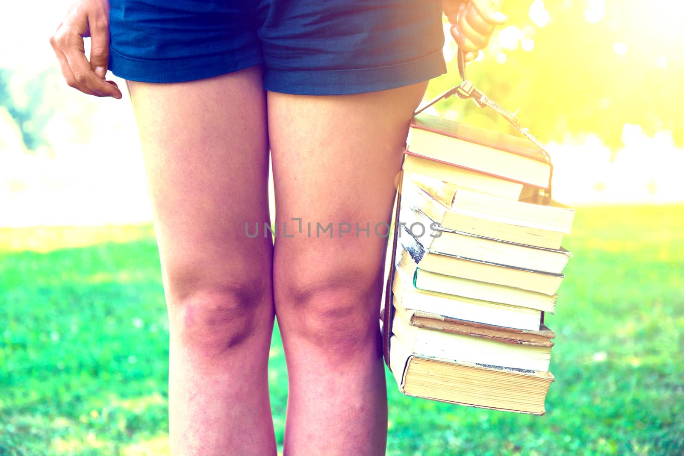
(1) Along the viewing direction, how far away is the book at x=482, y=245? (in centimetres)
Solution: The depth of the book at x=482, y=245 is 98.9 centimeters.
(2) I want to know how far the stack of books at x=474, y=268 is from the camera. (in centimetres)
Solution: From the look of it, the stack of books at x=474, y=268 is 100.3 centimeters from the camera.
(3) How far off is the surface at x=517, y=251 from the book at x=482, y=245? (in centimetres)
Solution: Measured in 3D, the distance from the book at x=482, y=245 to the surface at x=517, y=251 is 4.0 centimeters.
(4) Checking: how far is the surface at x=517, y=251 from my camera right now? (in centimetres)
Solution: The surface at x=517, y=251 is at a depth of 99.3 centimeters.
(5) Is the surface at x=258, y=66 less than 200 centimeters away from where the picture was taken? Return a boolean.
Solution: True
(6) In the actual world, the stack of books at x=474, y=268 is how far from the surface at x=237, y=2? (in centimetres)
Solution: The distance separating the stack of books at x=474, y=268 and the surface at x=237, y=2 is roughly 39.3 centimeters.
